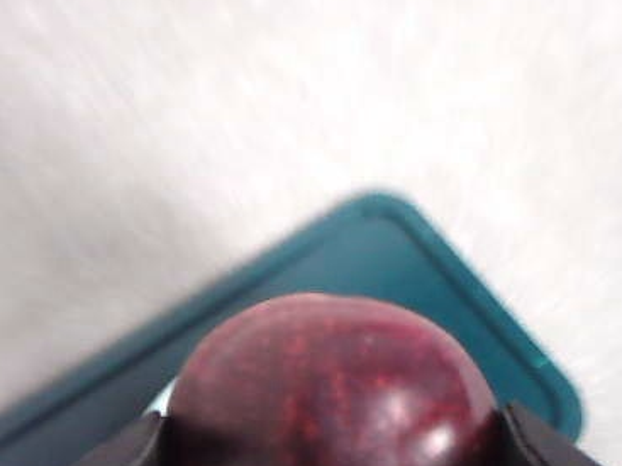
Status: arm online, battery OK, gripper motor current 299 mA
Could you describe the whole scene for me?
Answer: A shiny, dark red rounded object is close to the camera, between dark gripper parts at the edge of the view. Behind it is a flat teal item with rounded corners and a raised rim, resting on a blurry, pale surface.
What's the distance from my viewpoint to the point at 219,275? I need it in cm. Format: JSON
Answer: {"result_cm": 38.0}
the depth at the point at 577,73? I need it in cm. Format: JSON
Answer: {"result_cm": 46.5}
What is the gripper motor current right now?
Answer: 299 mA
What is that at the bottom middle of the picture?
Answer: A shiny, dark red rounded object
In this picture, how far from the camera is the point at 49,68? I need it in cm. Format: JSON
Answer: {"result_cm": 42.7}
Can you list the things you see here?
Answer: A shiny dark red rounded object, a teal tray-like item, a pale surface, and dark gripper parts
